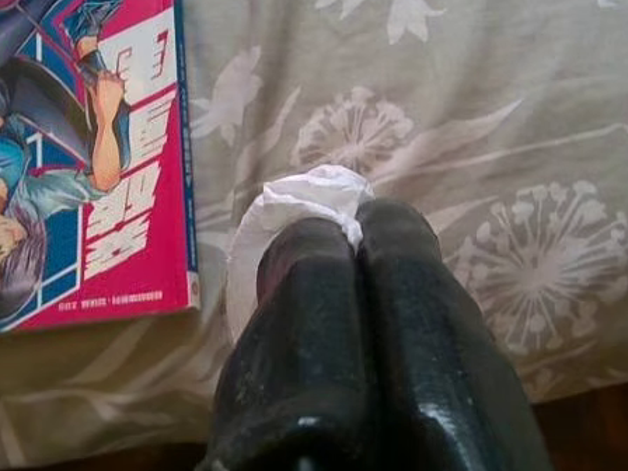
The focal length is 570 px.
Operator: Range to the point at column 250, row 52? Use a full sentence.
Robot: The camera's distance to the point at column 250, row 52 comes out to 28.7 centimeters.
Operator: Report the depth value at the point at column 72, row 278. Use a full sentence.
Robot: The distance from the camera to the point at column 72, row 278 is 25.5 centimeters.
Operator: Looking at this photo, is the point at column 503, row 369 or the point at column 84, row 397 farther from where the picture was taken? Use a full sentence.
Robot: Seen from the camera, of the point at column 503, row 369 and the point at column 84, row 397 the further one is the point at column 84, row 397.
